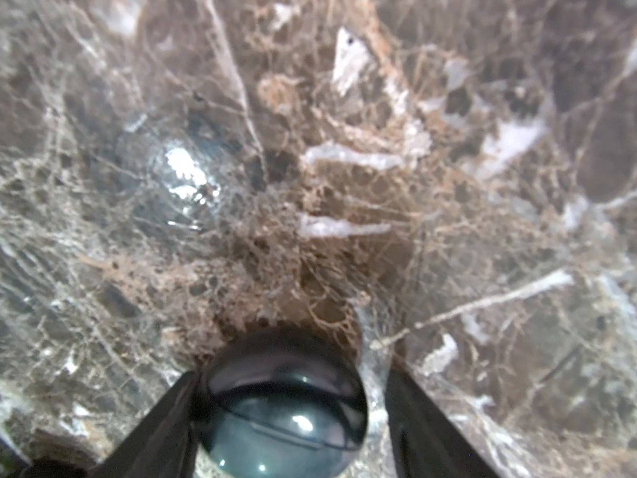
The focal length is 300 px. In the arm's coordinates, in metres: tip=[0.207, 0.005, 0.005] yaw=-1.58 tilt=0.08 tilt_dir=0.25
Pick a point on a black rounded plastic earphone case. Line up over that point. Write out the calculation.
Black rounded plastic earphone case: at (270, 406)
Spot straight below the gripper: (295, 387)
Offset right in the image ≈ -0.006 m
Offset up in the image ≈ 0.013 m (measured parallel to the ground, though from here the point appears below the landing spot)
Image right, in the arm's axes = (cos(yaw), sin(yaw)) = (cos(-1.58), sin(-1.58)) = (-0.009, -1.000)
Image up, in the arm's axes = (-sin(yaw), cos(yaw)) = (1.000, -0.009)
Move = offset right × image right + offset up × image up = -0.006 × (-0.009, -1.000) + 0.013 × (1.000, -0.009) = (0.013, 0.006) m
Target = tip + move = (0.207, 0.005) + (0.013, 0.006) = (0.220, 0.011) m
Distance to move = √(0.013² + 0.006²) = 0.014 m
Lined up already (within 0.02 m)? 0.014 < 0.02, so yes
